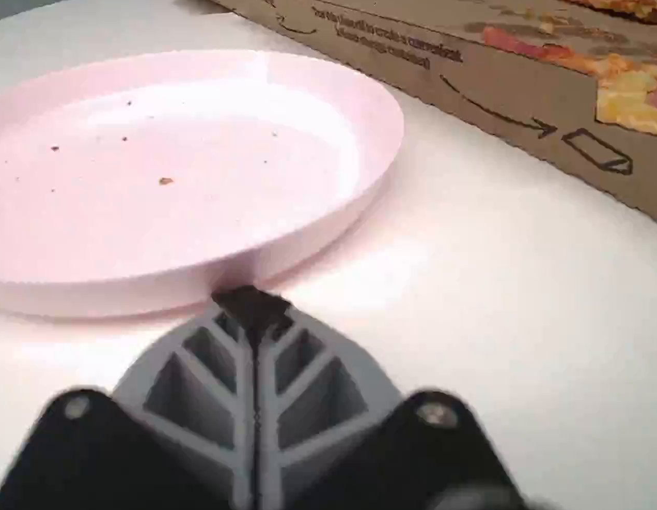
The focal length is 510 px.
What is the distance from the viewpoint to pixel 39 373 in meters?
0.105

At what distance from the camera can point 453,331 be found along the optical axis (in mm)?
122

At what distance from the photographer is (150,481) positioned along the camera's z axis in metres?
0.064

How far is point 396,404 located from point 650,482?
0.051 m

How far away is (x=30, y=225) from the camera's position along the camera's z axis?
15.1 centimetres

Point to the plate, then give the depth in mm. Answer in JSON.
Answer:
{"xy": [316, 236], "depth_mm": 136}

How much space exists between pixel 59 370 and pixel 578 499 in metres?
0.105

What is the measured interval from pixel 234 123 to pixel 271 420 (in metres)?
0.166

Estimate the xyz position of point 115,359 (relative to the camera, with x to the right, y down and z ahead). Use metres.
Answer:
(-0.047, 0.025, 0.111)

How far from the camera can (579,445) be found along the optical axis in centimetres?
9.8

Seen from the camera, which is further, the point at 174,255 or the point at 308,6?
the point at 308,6

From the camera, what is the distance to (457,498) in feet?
0.214

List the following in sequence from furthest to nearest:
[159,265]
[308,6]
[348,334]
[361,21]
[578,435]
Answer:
[308,6], [361,21], [159,265], [348,334], [578,435]

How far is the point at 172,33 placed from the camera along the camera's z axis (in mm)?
370

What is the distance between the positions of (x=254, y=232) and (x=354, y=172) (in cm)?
4.7

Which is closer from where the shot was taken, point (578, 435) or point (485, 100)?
point (578, 435)

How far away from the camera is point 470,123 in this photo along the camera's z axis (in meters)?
0.215

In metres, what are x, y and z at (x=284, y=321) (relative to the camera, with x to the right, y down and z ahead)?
(-0.009, 0.014, 0.107)
